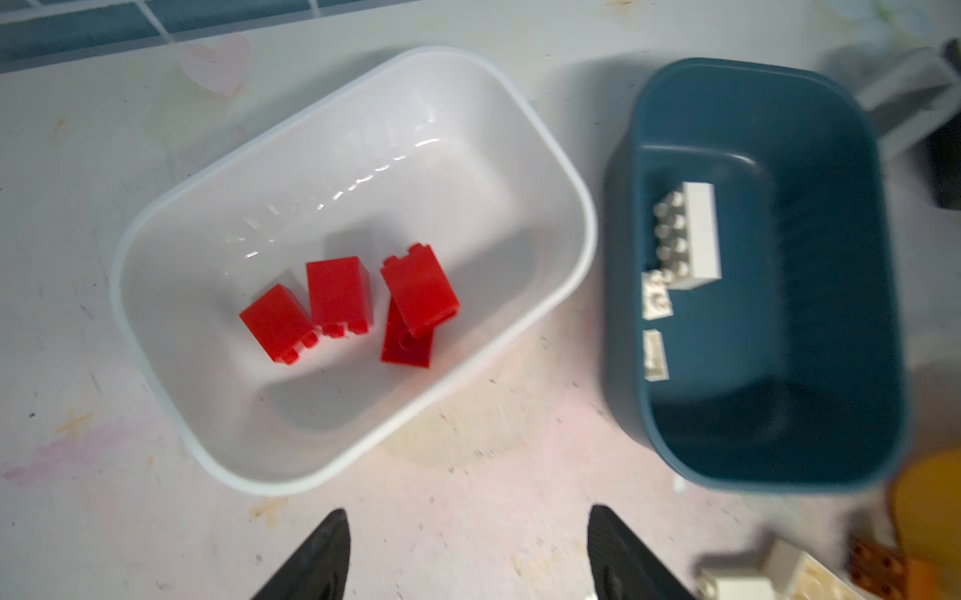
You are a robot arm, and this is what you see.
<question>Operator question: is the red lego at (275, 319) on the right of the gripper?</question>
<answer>No</answer>
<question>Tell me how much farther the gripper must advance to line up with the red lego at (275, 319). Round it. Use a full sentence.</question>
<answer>The forward distance from the fingertips along the approach axis to the red lego at (275, 319) is 0.14 m.</answer>
